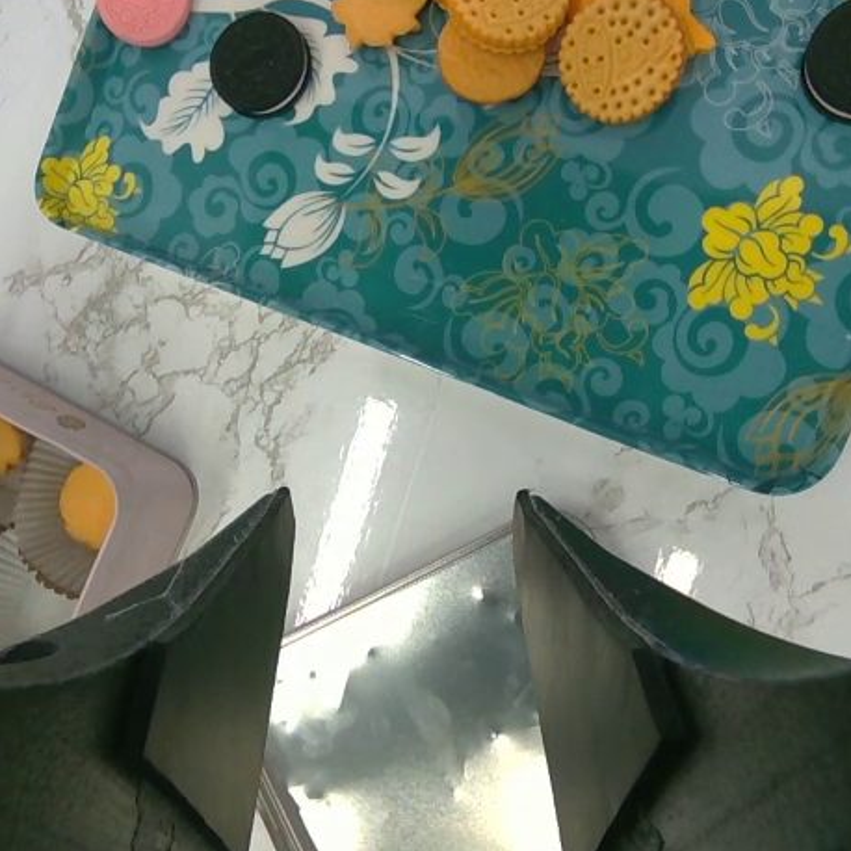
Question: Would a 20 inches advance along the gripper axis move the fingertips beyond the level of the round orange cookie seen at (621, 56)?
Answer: Yep

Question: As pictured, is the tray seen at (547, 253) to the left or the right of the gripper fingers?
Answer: Right

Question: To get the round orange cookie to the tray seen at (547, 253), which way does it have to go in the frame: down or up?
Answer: Down

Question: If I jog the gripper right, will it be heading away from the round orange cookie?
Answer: Nope

